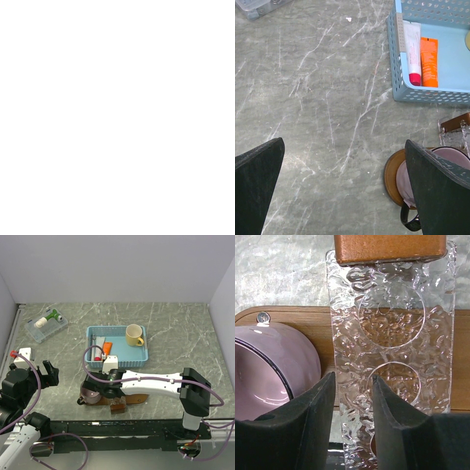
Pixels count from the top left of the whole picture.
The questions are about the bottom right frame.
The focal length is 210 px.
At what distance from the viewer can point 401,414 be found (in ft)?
0.254

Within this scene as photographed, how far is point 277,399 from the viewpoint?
204mm

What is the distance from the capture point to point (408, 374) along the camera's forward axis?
0.136 meters

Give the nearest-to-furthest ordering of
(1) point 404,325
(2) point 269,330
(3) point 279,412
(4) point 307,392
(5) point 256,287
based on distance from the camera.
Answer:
(3) point 279,412 < (4) point 307,392 < (1) point 404,325 < (2) point 269,330 < (5) point 256,287

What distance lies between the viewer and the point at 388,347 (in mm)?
132

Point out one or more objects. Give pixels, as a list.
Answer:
- clear holder (394, 308)

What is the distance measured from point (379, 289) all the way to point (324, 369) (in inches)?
4.17

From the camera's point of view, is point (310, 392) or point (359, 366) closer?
point (310, 392)

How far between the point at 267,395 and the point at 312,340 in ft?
0.224

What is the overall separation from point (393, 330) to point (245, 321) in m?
0.141

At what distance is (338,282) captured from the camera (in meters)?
0.125

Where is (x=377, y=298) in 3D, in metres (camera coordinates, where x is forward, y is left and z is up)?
(0.125, -0.015, 0.032)

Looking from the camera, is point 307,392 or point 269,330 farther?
point 269,330

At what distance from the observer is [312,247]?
7.93 inches

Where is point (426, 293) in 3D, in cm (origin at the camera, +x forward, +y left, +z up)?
(12.2, -4.3, 3.5)

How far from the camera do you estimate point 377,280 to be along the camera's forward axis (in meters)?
0.122

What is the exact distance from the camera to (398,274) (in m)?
0.120

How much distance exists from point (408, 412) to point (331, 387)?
0.060 meters
